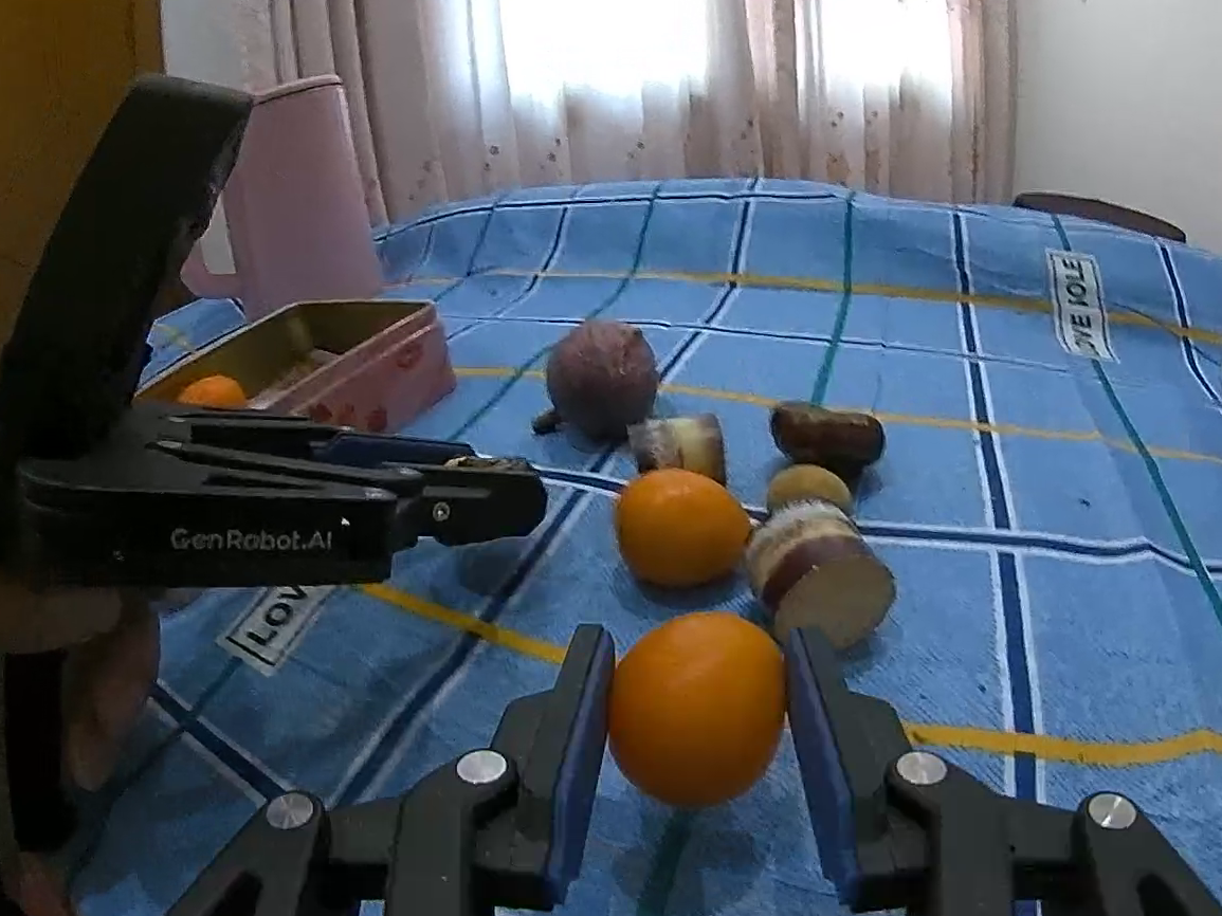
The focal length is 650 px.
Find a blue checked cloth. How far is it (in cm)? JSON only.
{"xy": [1077, 528], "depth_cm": 19.6}
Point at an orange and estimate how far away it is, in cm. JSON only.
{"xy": [700, 684], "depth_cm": 10.6}
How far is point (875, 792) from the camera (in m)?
0.071
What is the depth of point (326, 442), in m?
0.183
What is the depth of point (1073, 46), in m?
1.703
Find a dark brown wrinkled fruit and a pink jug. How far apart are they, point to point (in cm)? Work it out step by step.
Dark brown wrinkled fruit: at (601, 370), depth ≈ 24.8 cm
Pink jug: at (295, 207), depth ≈ 43.9 cm
Gap in the image plane ≈ 35.2 cm
Depth gap = 43.9 − 24.8 = 19.1 cm
Straight-line distance = √(gap in the image plane² + depth gap²) = √(35.2² + 19.1²) = 40.0 cm
